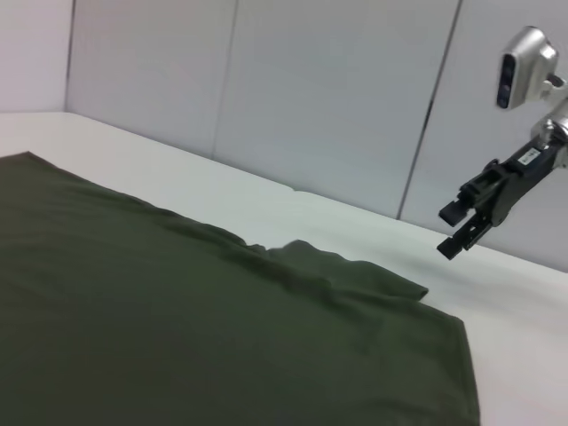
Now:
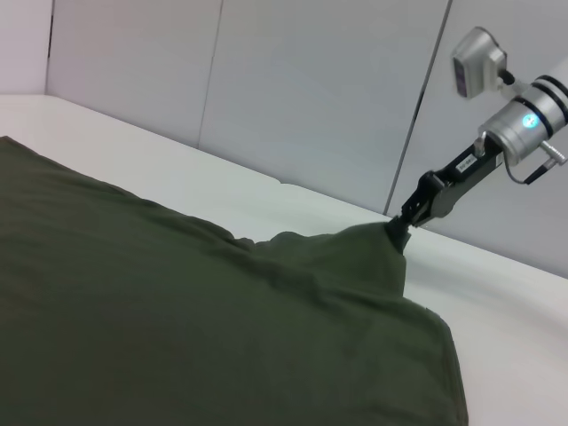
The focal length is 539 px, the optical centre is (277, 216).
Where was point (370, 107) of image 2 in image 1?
[380, 114]
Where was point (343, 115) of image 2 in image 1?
[353, 123]
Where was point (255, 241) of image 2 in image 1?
[267, 248]
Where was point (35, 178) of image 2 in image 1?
[55, 191]
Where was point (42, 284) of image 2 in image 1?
[63, 289]
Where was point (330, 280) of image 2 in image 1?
[343, 282]
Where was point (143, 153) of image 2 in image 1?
[159, 165]
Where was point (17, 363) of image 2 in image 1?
[40, 362]
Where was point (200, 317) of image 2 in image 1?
[215, 318]
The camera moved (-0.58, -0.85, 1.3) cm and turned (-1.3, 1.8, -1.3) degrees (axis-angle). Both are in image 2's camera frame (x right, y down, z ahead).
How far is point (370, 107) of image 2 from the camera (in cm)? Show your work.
In image 1: (380, 114)
Lens distortion: small
Without the rotation = (380, 114) rotated by (1.3, -1.8, 1.3) degrees = (365, 104)
Disparity in x = 365 - 370 = -5 px, too small to triangulate
Estimated depth ≈ 86.8 cm
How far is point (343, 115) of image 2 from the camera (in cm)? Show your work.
In image 1: (353, 123)
Lens distortion: small
Without the rotation = (353, 123) rotated by (1.3, -1.8, 1.3) degrees = (338, 112)
Disparity in x = 338 - 343 = -5 px, too small to triangulate
Estimated depth ≈ 89.2 cm
